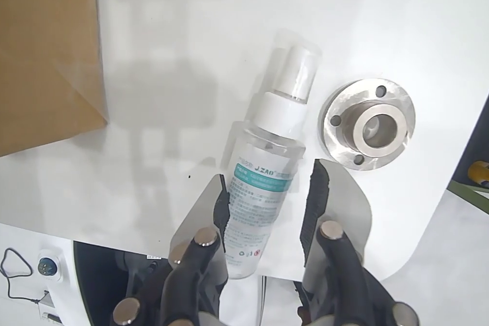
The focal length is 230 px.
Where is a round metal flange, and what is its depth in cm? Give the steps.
Location: (350, 126)
Endpoints: (325, 145), (411, 102)
Apparent size = √((411 − 325)² + (145 − 102)²) = 96 px
Real size ≈ 6.0 cm
Distance = focal length × real size / apparent size = 230 × 6.0 / 96 = 14.4 cm
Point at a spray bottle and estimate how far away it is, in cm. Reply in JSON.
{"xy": [268, 151], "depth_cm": 11.1}
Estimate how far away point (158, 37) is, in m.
0.13
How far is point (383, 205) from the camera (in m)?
0.17
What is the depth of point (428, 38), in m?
0.13
